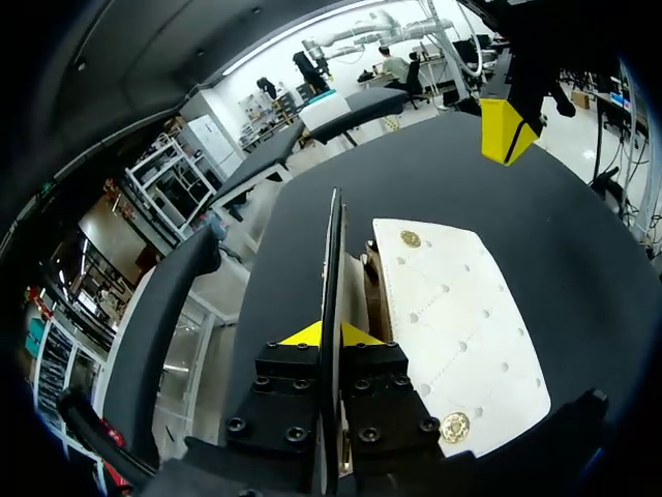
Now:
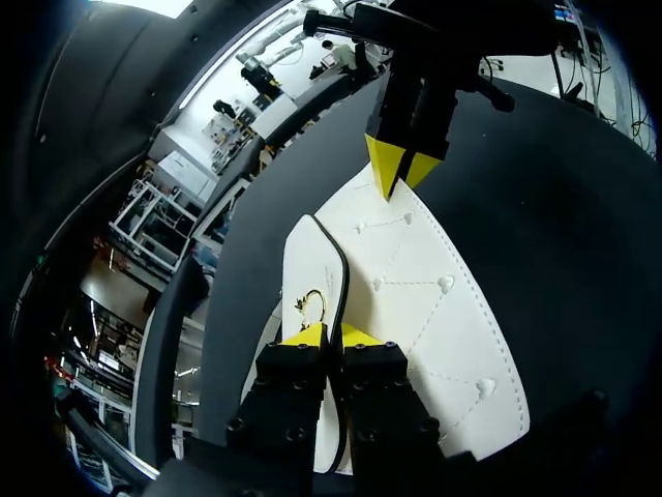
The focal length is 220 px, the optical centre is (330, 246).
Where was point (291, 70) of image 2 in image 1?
[345, 69]
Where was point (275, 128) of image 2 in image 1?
[324, 123]
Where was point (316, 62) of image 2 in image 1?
[367, 67]
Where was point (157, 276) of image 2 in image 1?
[160, 234]
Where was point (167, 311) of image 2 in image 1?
[174, 276]
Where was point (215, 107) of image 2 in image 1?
[259, 83]
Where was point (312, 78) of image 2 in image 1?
[360, 81]
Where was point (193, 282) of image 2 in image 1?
[208, 253]
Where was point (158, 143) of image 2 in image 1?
[193, 103]
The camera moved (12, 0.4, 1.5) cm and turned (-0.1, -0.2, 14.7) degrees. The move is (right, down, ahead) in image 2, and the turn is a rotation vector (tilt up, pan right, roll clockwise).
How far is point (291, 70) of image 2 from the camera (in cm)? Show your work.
Same point in image 1: (345, 69)
Lens distortion: too large to triangulate
Depth by eye: about 368.6 cm
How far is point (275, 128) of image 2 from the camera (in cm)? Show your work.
Same point in image 1: (324, 123)
Lens distortion: too large to triangulate
Depth by eye: about 130.8 cm
